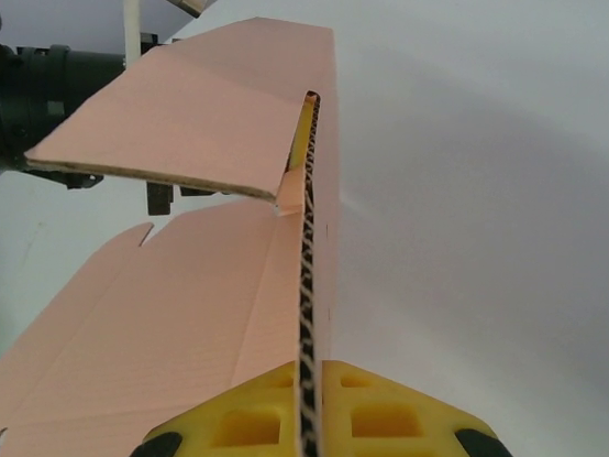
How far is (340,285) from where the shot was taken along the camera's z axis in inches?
13.21

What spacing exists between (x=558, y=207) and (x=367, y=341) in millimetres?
173

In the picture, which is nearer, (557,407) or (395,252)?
(557,407)

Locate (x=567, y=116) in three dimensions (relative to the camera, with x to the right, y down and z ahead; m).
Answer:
(0.219, -0.093, 0.349)

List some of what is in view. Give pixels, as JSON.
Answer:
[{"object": "paper box", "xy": [177, 308]}]

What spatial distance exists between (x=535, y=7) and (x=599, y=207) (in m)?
0.242

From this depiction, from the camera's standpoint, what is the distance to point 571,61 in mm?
376

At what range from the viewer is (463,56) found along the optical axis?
42.0cm

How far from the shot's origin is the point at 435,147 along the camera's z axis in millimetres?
376

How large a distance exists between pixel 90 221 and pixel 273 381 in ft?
1.476

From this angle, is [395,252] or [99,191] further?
[99,191]

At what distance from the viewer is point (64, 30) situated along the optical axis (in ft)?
1.900

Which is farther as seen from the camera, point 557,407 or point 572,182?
point 572,182

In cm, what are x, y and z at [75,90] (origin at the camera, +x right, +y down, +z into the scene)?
(-12.1, -7.3, 22.5)

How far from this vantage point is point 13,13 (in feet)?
1.766

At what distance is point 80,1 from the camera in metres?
0.568

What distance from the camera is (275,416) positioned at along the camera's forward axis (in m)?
0.072
